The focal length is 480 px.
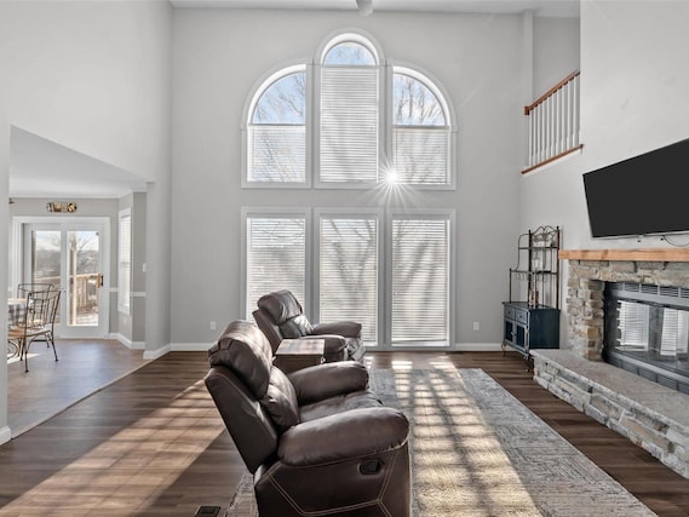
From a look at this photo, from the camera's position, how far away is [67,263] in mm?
7827

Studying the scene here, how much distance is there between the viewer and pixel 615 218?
4.26 meters

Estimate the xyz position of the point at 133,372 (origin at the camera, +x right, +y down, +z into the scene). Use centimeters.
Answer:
(-241, 130, 547)

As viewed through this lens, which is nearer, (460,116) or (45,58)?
(45,58)

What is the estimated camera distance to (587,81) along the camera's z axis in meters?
4.93

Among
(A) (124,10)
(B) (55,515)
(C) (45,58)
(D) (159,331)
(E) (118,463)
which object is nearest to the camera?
(B) (55,515)

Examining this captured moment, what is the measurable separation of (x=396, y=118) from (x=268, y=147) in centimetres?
188

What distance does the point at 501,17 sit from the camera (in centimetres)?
678

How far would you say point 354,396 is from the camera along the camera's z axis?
287 cm

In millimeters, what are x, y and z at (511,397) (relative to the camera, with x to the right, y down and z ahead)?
(1574, 1311, 4478)

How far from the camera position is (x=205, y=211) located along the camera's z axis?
6.69 metres

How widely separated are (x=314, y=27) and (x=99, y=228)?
183 inches

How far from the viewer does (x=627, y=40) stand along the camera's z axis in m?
4.26

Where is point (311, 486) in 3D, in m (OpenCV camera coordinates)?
(-0.14, 0.97, 2.02)

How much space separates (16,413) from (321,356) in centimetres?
275

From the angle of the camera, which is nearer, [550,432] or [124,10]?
[550,432]

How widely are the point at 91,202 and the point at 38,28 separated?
450 cm

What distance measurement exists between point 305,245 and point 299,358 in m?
3.48

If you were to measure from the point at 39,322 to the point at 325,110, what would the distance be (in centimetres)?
494

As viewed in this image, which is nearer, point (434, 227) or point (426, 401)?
point (426, 401)

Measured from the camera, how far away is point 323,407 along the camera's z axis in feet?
8.96

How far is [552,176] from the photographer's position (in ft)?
18.9

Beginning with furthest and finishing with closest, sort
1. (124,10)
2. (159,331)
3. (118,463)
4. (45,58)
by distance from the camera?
1. (159,331)
2. (124,10)
3. (45,58)
4. (118,463)
